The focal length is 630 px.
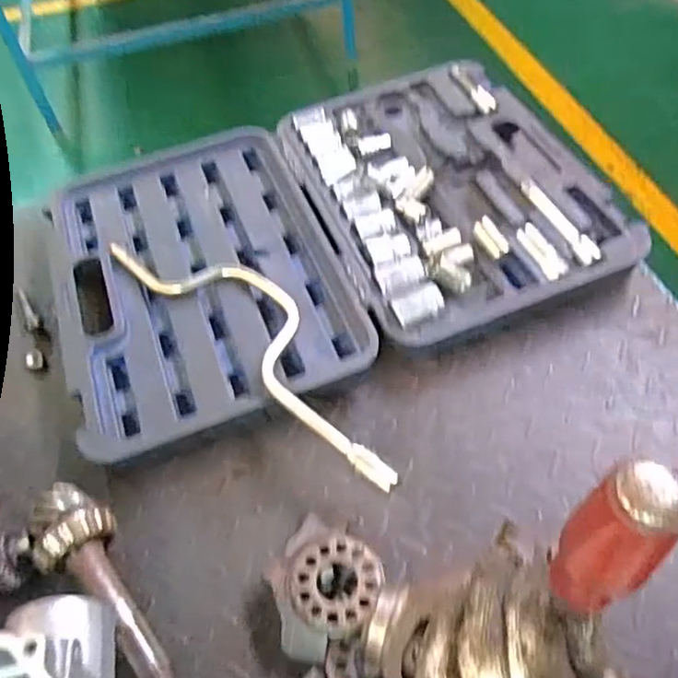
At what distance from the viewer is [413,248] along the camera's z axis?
0.634m

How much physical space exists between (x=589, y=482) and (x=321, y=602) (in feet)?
0.774

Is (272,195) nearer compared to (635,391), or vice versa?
(635,391)

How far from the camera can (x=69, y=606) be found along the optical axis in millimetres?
379

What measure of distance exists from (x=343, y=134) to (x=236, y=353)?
309mm

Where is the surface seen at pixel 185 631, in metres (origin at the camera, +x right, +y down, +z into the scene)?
(-0.117, 0.222, 0.478)

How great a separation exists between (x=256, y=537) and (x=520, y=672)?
0.293m

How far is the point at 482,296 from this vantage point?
1.915 ft

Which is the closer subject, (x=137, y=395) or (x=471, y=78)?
(x=137, y=395)

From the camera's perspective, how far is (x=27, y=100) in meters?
2.117

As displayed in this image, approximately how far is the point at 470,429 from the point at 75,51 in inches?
84.42

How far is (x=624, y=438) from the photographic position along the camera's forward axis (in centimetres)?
53.2

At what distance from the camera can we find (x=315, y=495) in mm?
529

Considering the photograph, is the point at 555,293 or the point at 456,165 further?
the point at 456,165

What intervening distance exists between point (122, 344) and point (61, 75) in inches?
77.18

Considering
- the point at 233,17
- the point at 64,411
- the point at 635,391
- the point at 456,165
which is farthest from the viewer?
the point at 233,17

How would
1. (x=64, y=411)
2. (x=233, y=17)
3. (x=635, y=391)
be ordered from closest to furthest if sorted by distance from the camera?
1. (x=635, y=391)
2. (x=64, y=411)
3. (x=233, y=17)

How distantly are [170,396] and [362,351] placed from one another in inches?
6.99

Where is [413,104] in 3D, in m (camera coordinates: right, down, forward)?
(0.093, -0.293, 0.786)

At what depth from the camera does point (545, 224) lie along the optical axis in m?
0.619

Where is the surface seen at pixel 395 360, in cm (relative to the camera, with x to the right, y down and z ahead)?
(5.3, 2.0, 59.1)

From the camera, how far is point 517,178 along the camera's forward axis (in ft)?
2.201

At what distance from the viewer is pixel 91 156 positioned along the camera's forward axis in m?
2.294
